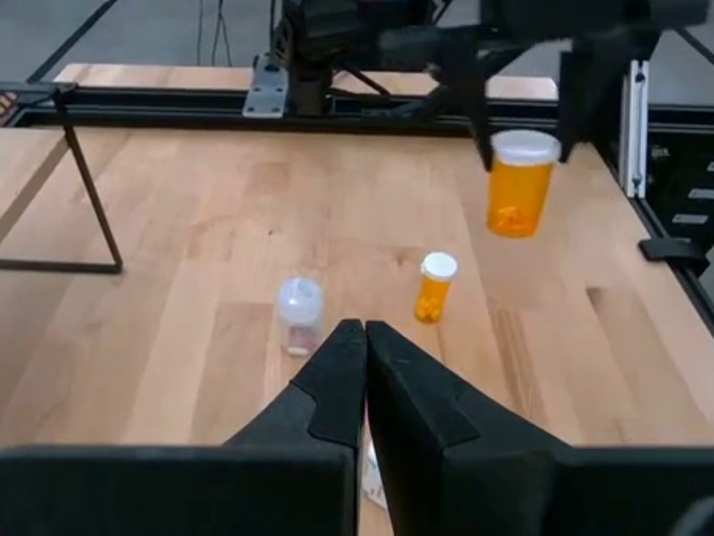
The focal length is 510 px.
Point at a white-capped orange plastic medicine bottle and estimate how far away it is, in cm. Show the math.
Pixel: (521, 186)
Edges: (515, 238), (528, 129)
Span in pixels = √((528 - 515)² + (238 - 129)²) = 110 px
Real span ≈ 7.8 cm
Distance = focal length × real span / span in pixels = 510 × 7.8 / 110 = 36.2 cm
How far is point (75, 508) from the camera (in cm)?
3.6
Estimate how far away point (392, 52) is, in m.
0.302
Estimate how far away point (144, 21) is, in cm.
303.5
